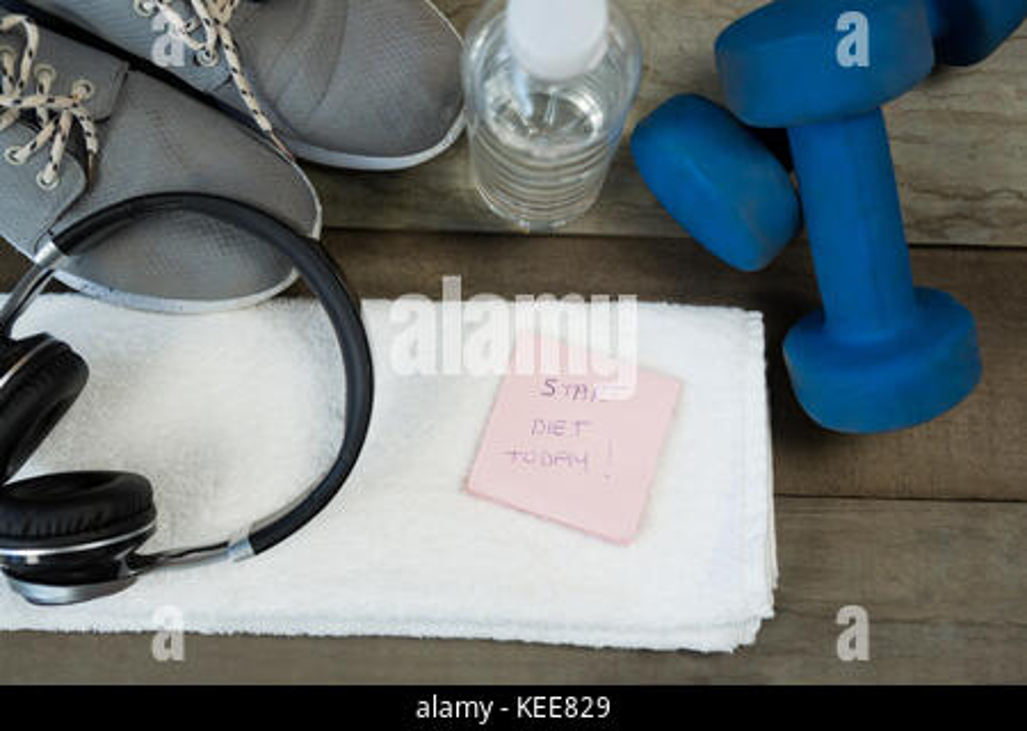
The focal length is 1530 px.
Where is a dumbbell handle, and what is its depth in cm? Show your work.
Pixel: (854, 225)
Opposite edges: (836, 122), (872, 336)
Size in pixels = √((872 − 836)² + (336 − 122)²) = 217 px
Actual size ≈ 8.2 cm
Distance from the camera = focal length × actual size ÷ size in pixels = 1530 × 8.2 ÷ 217 = 57.8 cm
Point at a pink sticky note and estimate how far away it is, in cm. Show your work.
Pixel: (576, 439)
Opposite edges: (478, 455), (669, 423)
Size in pixels = √((669 − 478)² + (455 − 423)²) = 194 px
Actual size ≈ 7.9 cm
Distance from the camera = focal length × actual size ÷ size in pixels = 1530 × 7.9 ÷ 194 = 62.3 cm
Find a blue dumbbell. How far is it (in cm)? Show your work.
Pixel: (720, 179)
Opposite edges: (653, 113), (786, 245)
Size in pixels = √((786 − 653)² + (245 − 113)²) = 187 px
Actual size ≈ 7.2 cm
Distance from the camera = focal length × actual size ÷ size in pixels = 1530 × 7.2 ÷ 187 = 58.9 cm
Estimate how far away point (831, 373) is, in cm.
57.7
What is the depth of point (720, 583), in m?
0.616
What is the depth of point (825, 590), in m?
0.631
